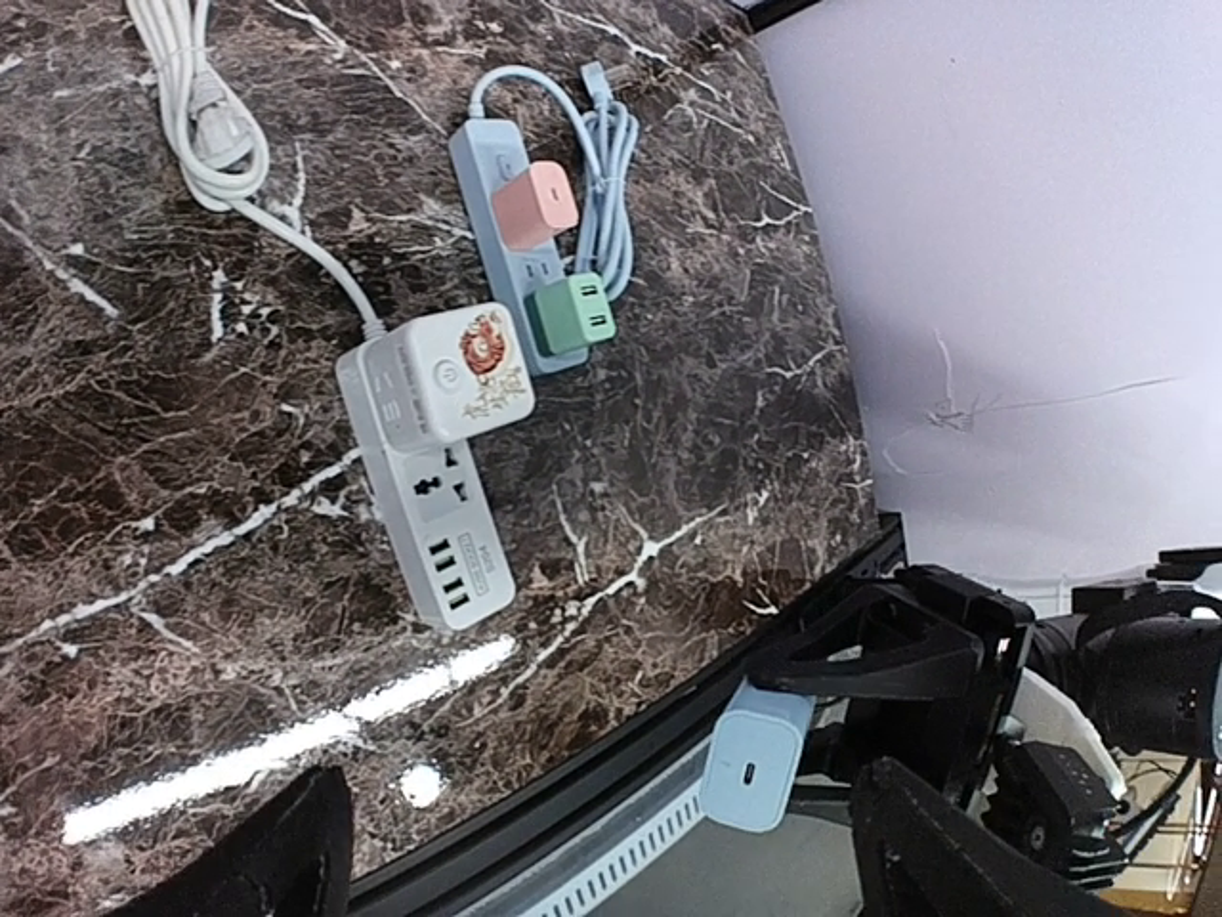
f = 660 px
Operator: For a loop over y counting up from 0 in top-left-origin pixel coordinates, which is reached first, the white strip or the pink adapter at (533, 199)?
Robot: the pink adapter
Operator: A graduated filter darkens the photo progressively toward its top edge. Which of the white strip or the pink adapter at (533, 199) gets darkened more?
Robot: the pink adapter
